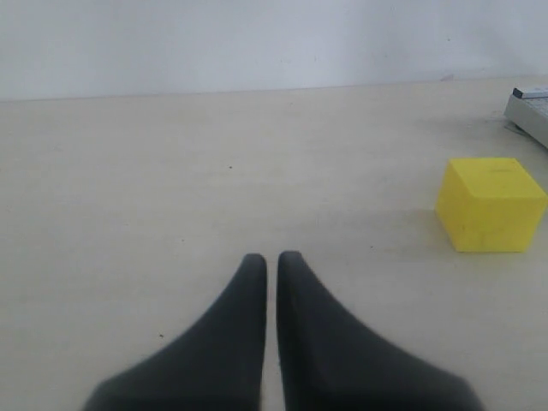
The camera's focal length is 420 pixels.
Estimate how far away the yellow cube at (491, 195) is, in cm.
37.5
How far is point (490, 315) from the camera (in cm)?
31.6
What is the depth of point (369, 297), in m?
0.330
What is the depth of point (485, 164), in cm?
38.1
